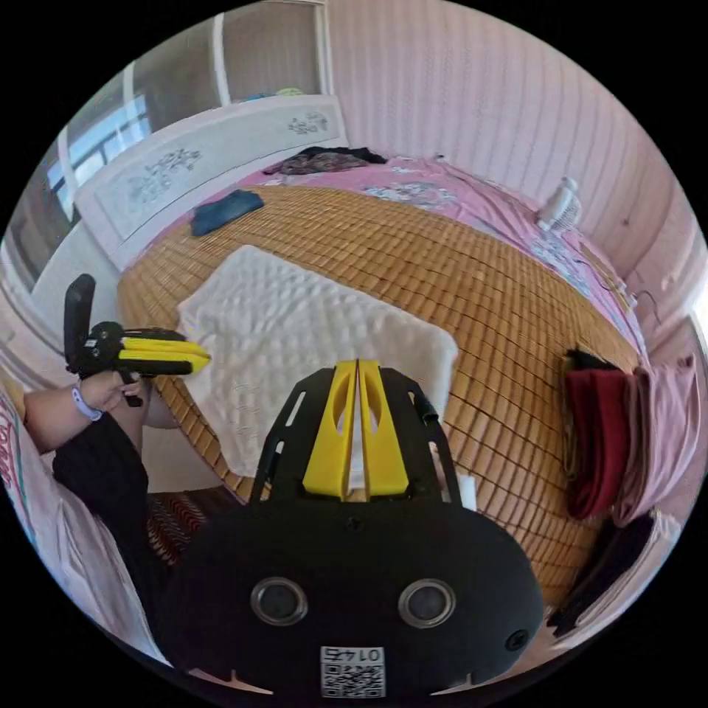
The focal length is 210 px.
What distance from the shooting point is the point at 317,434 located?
7.4 centimetres

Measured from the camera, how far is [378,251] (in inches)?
13.87

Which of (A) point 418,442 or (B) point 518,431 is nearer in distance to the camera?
(A) point 418,442

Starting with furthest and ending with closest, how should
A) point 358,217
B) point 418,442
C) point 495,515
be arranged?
point 358,217 > point 495,515 > point 418,442

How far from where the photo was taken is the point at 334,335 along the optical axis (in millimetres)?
261

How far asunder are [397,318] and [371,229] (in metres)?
0.26

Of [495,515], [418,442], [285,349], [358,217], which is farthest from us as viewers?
[358,217]

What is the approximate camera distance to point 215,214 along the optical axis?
1.569 ft

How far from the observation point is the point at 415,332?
25.5 cm

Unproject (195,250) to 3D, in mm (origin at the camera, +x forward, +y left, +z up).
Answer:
(441, 467, 320)

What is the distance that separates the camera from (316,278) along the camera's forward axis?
319 mm

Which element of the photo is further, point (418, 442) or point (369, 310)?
point (369, 310)

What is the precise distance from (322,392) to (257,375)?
18.4 cm

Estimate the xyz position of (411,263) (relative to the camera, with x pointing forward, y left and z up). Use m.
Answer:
(0.332, -0.096, 0.170)

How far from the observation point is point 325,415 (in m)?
0.08

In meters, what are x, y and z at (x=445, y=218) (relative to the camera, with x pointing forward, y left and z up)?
(0.418, -0.224, 0.356)

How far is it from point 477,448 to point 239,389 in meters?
0.29

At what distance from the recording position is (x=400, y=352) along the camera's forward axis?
0.24 meters

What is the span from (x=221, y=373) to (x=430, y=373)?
10.49 inches

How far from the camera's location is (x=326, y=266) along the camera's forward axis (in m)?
0.34

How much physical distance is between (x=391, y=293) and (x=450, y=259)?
0.16 metres

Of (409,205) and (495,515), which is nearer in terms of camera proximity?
(495,515)

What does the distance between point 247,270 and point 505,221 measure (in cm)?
69.5
